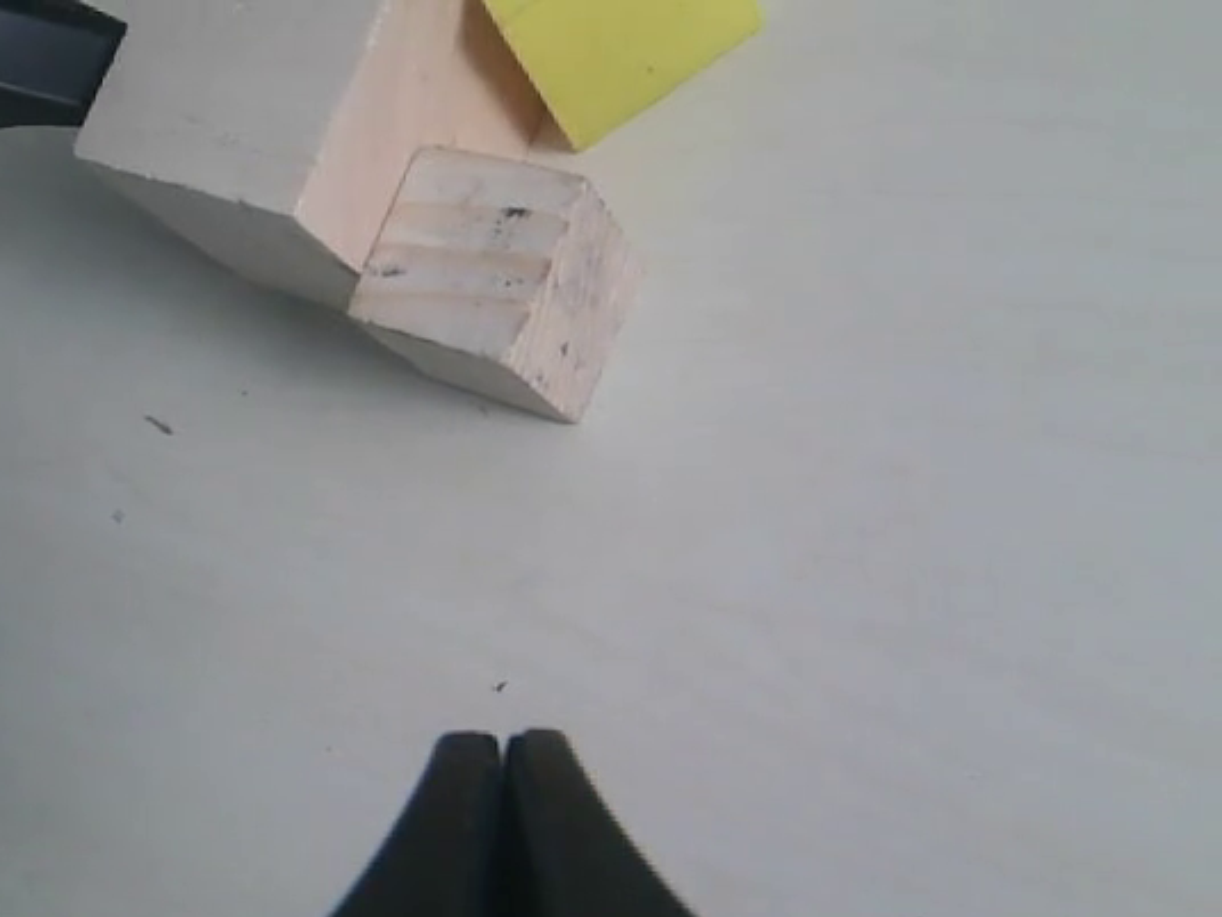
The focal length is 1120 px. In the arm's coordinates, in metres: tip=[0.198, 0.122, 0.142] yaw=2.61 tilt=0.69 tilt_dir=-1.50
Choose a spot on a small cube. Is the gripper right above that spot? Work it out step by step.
Small cube: at (500, 279)
Spot straight below the gripper: (774, 772)
Error right in the picture ≈ -0.052 m
Error up in the picture ≈ 0.114 m
Picture right, in the arm's axes = (cos(yaw), sin(yaw)) = (cos(2.61), sin(2.61)) = (-0.862, 0.507)
Picture up, in the arm's axes = (-sin(yaw), cos(yaw)) = (-0.507, -0.862)
Move = error right × picture right + error up × picture up = -0.052 × (-0.862, 0.507) + 0.114 × (-0.507, -0.862) = (-0.013, -0.125) m
Target = tip + move = (0.198, 0.122) + (-0.013, -0.125) = (0.185, -0.003) m
Distance to move = √((-0.013)² + (-0.125)²) = 0.126 m
Lined up (within 0.02 m)? 0.126 ≥ 0.02, so no
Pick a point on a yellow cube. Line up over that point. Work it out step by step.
Yellow cube: at (600, 58)
Spot straight below the gripper: (774, 772)
Error right in the picture ≈ -0.036 m
Error up in the picture ≈ 0.186 m
Picture right, in the arm's axes = (cos(yaw), sin(yaw)) = (cos(2.61), sin(2.61)) = (-0.862, 0.507)
Picture up, in the arm's axes = (-sin(yaw), cos(yaw)) = (-0.507, -0.862)
Move = error right × picture right + error up × picture up = -0.036 × (-0.862, 0.507) + 0.186 × (-0.507, -0.862) = (-0.063, -0.179) m
Target = tip + move = (0.198, 0.122) + (-0.063, -0.179) = (0.135, -0.057) m
Distance to move = √((-0.063)² + (-0.179)²) = 0.190 m
Lined up before moving (within 0.02 m)? 0.190 ≥ 0.02, so no
